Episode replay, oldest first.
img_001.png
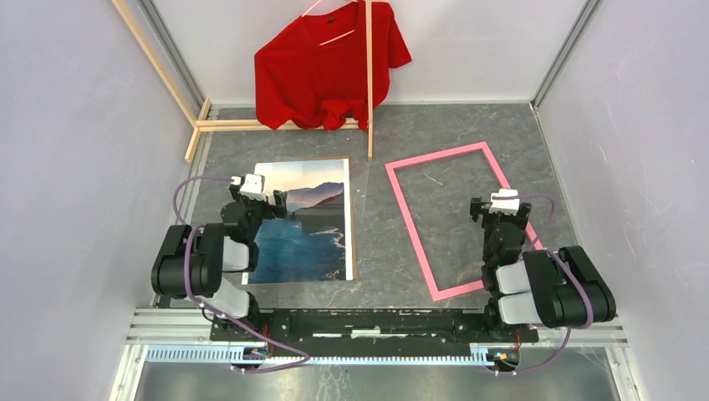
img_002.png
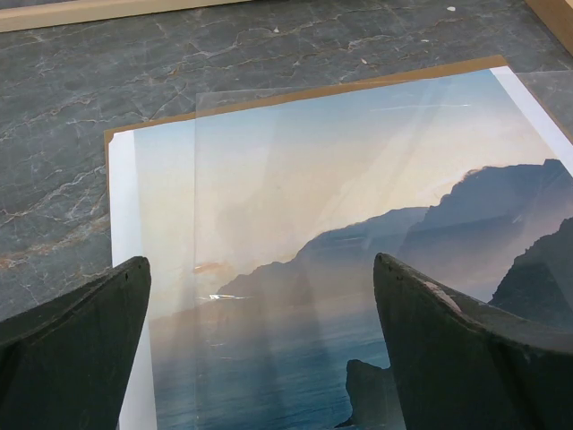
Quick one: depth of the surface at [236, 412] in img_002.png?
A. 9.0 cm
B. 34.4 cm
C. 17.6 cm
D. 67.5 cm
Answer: C
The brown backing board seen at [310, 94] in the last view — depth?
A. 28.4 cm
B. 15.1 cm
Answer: A
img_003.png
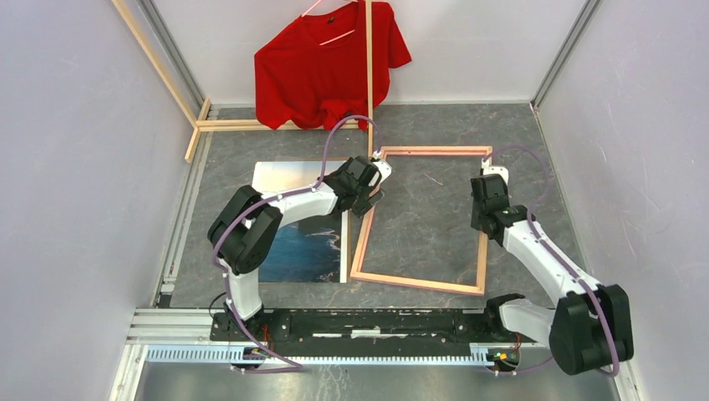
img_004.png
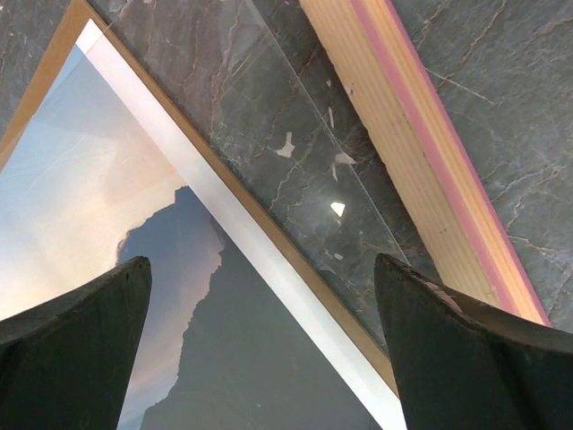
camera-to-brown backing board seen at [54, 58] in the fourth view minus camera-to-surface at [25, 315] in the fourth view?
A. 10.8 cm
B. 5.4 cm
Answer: A
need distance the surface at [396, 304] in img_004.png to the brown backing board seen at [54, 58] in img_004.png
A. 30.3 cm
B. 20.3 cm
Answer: B
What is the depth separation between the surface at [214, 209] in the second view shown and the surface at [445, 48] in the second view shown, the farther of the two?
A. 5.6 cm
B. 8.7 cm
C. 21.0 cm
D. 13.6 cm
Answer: B
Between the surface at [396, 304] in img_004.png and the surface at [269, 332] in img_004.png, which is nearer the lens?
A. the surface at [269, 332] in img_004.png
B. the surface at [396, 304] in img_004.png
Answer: B
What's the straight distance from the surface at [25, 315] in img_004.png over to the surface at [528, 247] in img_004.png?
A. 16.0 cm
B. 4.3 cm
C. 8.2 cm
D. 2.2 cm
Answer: A
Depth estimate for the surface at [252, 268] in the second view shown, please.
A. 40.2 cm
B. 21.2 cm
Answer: B
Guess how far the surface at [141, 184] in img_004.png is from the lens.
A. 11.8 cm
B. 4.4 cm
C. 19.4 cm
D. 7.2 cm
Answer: C
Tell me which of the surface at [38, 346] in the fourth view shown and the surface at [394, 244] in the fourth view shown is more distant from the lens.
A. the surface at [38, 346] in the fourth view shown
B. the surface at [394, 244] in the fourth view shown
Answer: B
